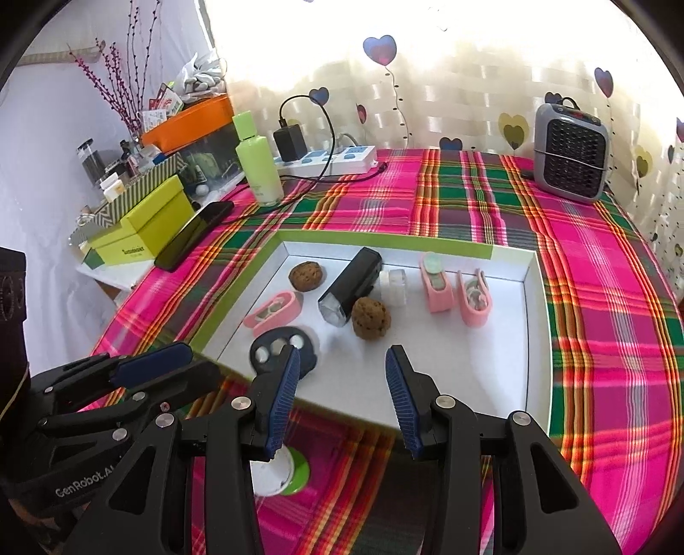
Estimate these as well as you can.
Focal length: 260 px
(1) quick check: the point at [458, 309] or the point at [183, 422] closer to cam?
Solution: point at [183, 422]
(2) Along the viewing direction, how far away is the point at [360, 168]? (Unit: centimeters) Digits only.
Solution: 39.2
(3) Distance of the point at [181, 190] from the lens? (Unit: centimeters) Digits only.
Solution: 42.8
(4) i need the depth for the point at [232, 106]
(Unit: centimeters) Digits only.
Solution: 44.7
